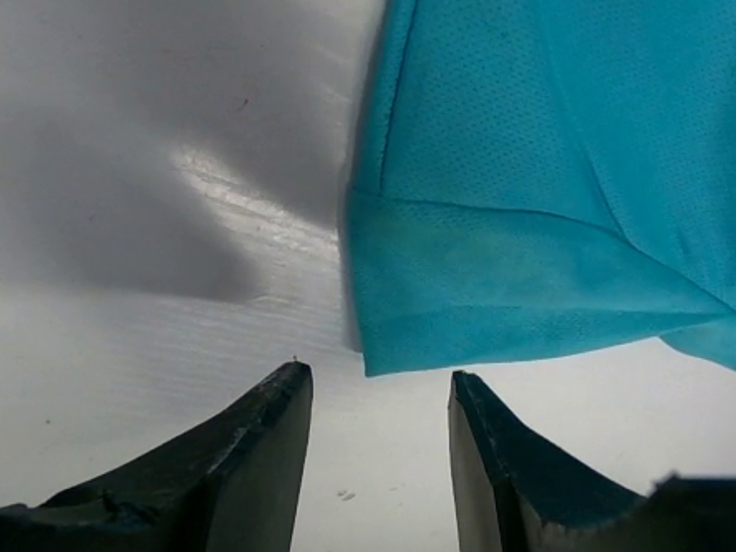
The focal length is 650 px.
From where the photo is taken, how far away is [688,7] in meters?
0.150

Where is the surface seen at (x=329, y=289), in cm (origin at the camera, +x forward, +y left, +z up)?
(16.5, 1.0, -0.4)

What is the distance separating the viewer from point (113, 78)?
0.374 ft

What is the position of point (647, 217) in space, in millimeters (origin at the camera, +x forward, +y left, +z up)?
(178, -78, 16)

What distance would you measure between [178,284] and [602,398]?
7.73 inches

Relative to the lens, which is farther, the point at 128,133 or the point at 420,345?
the point at 420,345

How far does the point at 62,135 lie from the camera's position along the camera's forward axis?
0.116m

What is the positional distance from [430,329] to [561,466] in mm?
98

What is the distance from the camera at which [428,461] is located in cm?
24.3

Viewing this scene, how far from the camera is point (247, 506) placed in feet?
0.310

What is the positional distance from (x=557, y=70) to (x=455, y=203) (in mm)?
37

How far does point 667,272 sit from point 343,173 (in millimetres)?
106

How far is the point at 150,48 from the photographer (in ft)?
0.372

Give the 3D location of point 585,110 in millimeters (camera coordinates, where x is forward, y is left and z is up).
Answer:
(155, -52, 40)

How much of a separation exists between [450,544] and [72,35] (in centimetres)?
27.1

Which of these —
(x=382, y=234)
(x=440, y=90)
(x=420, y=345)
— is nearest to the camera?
(x=440, y=90)

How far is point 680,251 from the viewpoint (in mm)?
188

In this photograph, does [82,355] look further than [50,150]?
Yes

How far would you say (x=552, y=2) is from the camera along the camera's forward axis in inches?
5.36

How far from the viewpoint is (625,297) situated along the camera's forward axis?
18.9 centimetres

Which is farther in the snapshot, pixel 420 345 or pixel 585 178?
pixel 420 345

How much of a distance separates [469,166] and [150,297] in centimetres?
7.7

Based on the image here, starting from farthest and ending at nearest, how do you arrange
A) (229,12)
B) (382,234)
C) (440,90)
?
(382,234) > (440,90) > (229,12)
